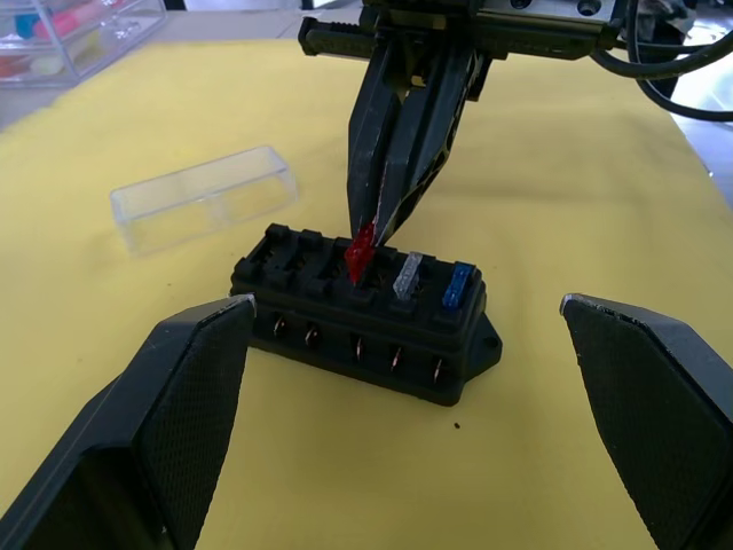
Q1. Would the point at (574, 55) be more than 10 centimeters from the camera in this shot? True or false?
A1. True.

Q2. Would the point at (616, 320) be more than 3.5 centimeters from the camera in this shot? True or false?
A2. True.

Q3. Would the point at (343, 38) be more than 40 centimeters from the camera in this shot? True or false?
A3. False.

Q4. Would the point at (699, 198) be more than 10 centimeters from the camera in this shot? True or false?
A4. True.

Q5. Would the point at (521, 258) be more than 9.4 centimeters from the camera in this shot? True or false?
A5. True.

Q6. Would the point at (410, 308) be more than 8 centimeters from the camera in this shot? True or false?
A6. True.

